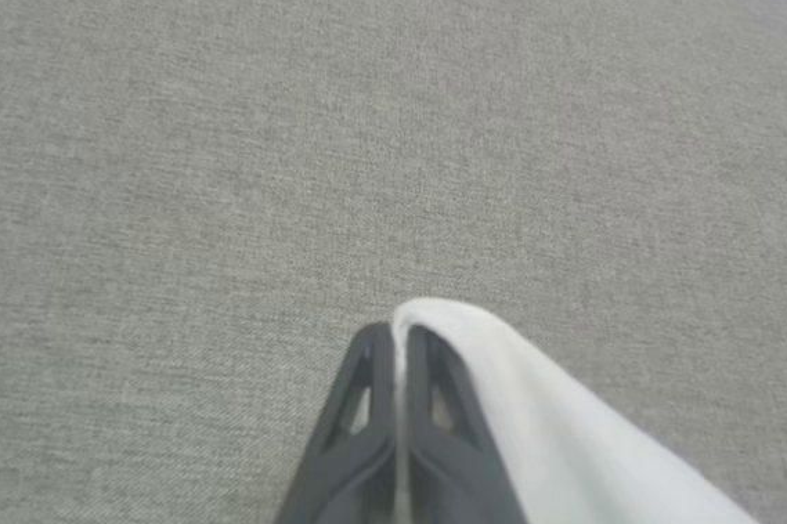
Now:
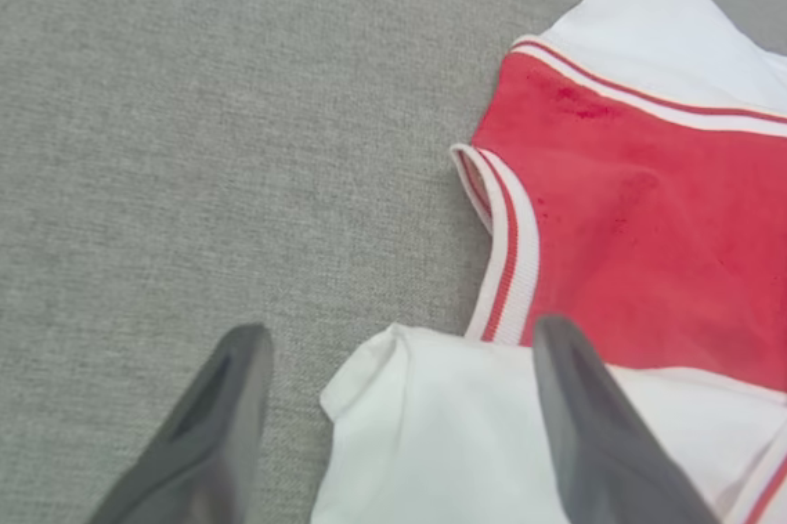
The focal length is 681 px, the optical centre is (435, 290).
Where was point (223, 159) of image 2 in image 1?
[148, 143]
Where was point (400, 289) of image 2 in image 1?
[319, 263]
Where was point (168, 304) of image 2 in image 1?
[81, 279]
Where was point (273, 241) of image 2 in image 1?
[193, 218]
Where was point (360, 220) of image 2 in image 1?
[283, 198]
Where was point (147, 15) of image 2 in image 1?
[85, 13]
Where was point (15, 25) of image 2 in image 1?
out of view
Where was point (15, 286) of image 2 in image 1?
out of view
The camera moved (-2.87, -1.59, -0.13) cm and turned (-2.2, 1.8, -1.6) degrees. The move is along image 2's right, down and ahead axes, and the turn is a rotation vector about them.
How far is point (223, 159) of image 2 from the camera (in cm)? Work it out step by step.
Match in image 1: (148, 143)
Lens distortion: small
With the camera's turn undone = (148, 143) rotated by (2.2, -1.8, 1.6) degrees = (124, 105)
Disparity in x = 124 - 223 = -99 px
Pixels from centre = 124 - 435 = -311 px
Depth = (focal length × move right - pixels from centre × move ahead) / disparity = (681 × (-2.87) - (-311) × (-0.13)) / (-99) = (-1954.47 - 40.43) / (-99) = -1994.9 / (-99) = 20.2 cm
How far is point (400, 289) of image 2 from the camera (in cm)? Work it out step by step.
Match in image 1: (319, 263)
Lens distortion: small
With the camera's turn undone = (319, 263) rotated by (2.2, -1.8, 1.6) degrees = (298, 233)
Disparity in x = 298 - 400 = -102 px
Pixels from centre = 298 - 435 = -137 px
Depth = (focal length × move right - pixels from centre × move ahead) / disparity = (681 × (-2.87) - (-137) × (-0.13)) / (-102) = (-1954.47 - 17.81) / (-102) = -1972.28 / (-102) = 19.3 cm
